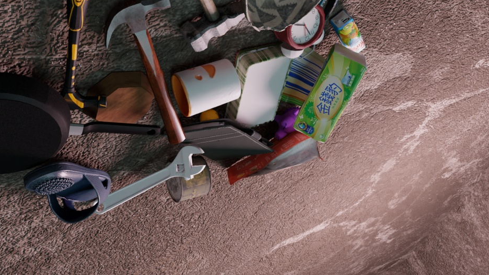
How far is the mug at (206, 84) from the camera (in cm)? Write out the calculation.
Endpoints: (174, 97), (238, 76)
Actual size ≈ 12.4 cm
Size in the image = sqrt((238 - 174)^2 + (97 - 76)^2) = 67 px
Focal length ≈ 480 px
Depth = focal length * actual size / size in the image = 480 * 12.4 / 67 = 88.8 cm
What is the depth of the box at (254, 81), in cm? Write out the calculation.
Endpoints: (272, 45), (248, 127)
Actual size ≈ 17.6 cm
Size in the image = sqrt((272 - 248)^2 + (127 - 45)^2) = 85 px
Depth = focal length * actual size / size in the image = 480 * 17.6 / 85 = 99.4 cm
